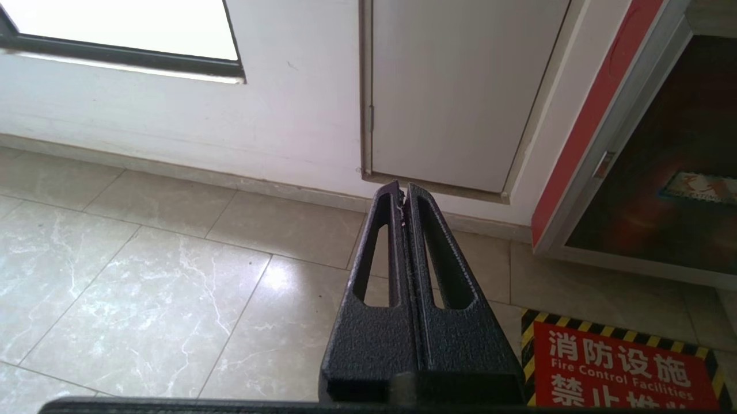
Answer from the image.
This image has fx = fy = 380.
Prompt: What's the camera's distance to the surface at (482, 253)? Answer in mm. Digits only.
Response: 1439

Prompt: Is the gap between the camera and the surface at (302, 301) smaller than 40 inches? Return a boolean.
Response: False

